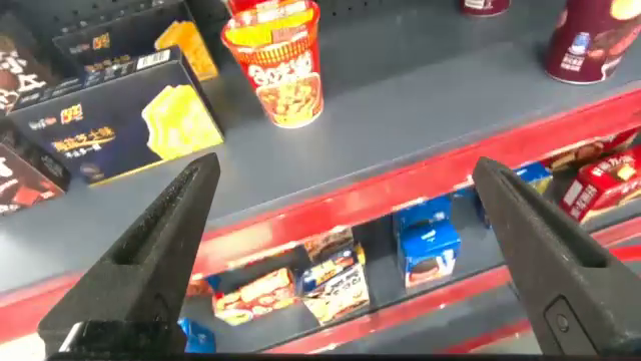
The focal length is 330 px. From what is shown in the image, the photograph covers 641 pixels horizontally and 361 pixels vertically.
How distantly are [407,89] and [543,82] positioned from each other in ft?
0.472

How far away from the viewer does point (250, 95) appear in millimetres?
412

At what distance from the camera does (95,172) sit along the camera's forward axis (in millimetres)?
347

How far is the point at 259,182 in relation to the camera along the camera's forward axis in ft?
1.064

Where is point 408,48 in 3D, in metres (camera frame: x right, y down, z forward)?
(0.116, -0.179, 0.421)

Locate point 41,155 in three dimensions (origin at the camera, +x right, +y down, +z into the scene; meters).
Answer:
(-0.289, -0.032, 0.338)

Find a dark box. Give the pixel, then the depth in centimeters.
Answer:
(131,119), 31.2 centimeters

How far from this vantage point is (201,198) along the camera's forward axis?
10.5 centimetres

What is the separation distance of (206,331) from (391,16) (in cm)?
64.6

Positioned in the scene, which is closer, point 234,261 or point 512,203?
point 512,203

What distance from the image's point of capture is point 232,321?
642mm

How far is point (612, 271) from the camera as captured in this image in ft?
0.241

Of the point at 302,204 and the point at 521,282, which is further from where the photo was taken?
the point at 302,204

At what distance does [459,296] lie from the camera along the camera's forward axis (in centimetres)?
67.1

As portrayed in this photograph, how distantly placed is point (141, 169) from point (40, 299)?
14.7cm

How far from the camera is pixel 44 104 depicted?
28.2 centimetres

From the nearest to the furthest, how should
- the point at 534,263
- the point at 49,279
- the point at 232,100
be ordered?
1. the point at 534,263
2. the point at 49,279
3. the point at 232,100

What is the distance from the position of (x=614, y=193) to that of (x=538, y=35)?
0.367 m
